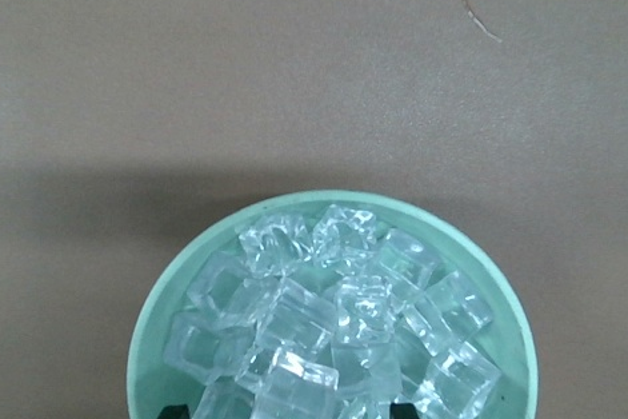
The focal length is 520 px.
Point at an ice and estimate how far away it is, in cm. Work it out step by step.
Position in the image: (206, 352)
Edges: (168, 339), (241, 360)
Apparent size = sqrt((241 - 168)**2 + (360 - 339)**2) = 76 px
Actual size ~ 2.7 cm
Distance = focal length * actual size / apparent size = 520 * 2.7 / 76 = 18.5 cm
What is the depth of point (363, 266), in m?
0.184
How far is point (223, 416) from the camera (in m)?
0.193
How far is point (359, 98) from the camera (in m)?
0.206
